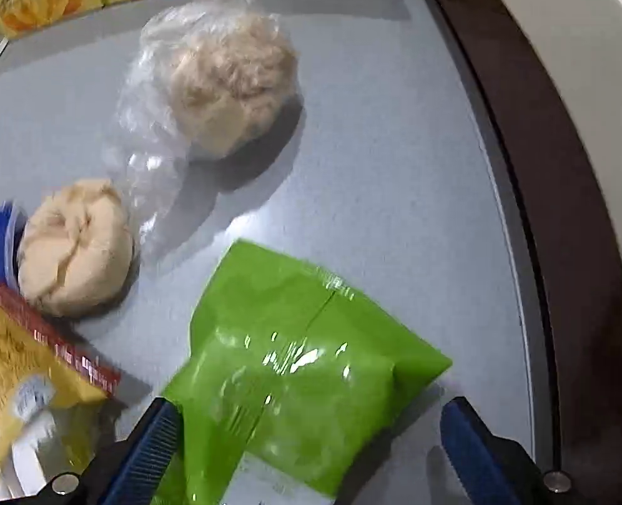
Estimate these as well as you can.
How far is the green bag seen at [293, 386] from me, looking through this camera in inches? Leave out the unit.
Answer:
4.2
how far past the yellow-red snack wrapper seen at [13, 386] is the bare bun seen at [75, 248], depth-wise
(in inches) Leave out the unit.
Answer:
1.7
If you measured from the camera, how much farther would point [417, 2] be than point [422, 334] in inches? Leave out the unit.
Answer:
3.6
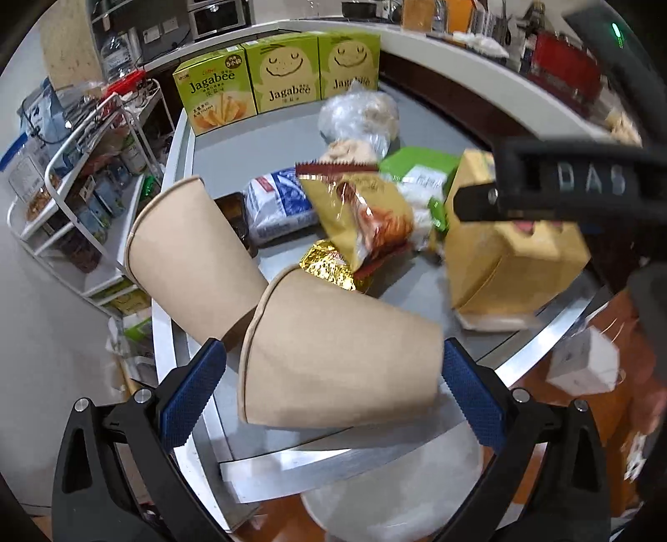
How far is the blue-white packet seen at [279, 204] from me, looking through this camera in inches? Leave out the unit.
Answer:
7.2
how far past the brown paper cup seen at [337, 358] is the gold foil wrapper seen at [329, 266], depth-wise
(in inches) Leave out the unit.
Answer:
2.5
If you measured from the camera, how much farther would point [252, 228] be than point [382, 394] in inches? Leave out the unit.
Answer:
3.3
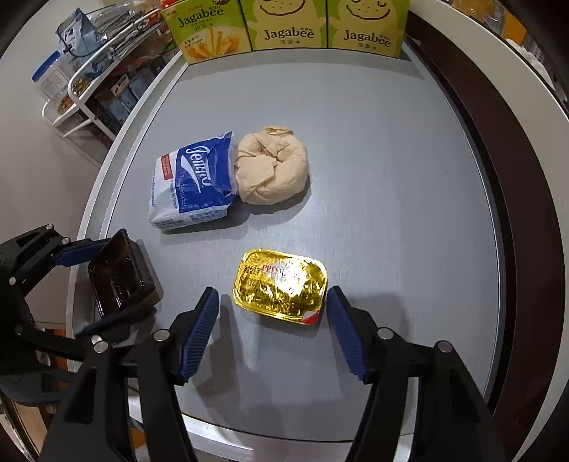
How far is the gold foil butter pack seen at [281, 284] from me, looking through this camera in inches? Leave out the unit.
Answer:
4.3
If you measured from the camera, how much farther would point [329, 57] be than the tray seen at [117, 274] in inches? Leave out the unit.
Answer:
2.4
